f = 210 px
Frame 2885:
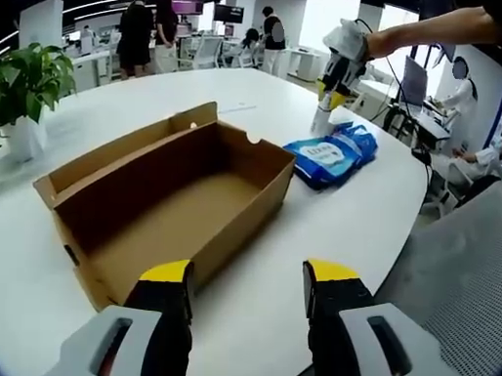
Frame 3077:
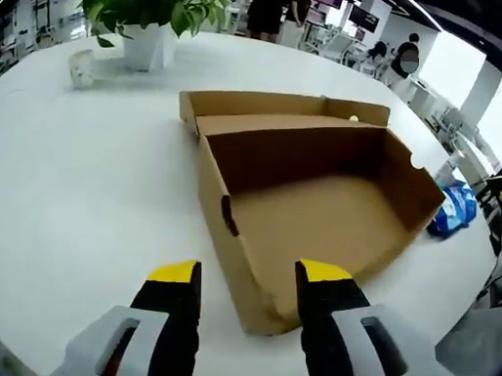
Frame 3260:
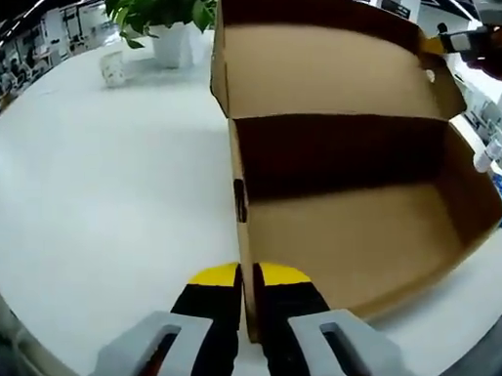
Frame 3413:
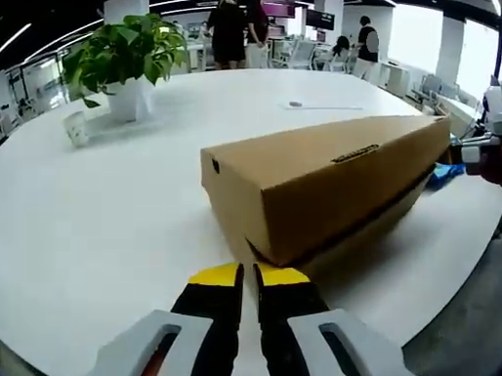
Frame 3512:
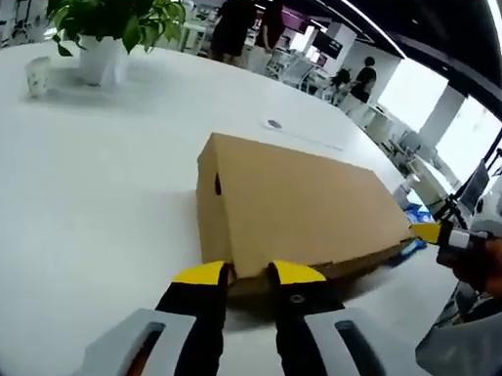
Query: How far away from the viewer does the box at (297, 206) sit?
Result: Somewhere near 0.173 m.
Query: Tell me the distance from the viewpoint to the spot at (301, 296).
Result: It's about 0.078 m away.
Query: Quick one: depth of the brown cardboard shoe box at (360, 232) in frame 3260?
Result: The brown cardboard shoe box at (360, 232) in frame 3260 sits about 0.186 m away.
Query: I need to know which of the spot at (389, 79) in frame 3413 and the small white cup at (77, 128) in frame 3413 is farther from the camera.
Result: I'd go with the spot at (389, 79) in frame 3413.
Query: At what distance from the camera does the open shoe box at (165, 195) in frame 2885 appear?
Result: It's 0.311 m away.
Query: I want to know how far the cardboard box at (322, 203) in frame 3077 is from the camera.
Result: It's about 0.261 m away.
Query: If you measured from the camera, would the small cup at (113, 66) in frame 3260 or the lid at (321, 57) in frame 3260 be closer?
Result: The lid is nearer.
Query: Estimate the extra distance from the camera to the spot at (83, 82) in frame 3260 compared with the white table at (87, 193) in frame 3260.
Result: Something like 0.231 m.
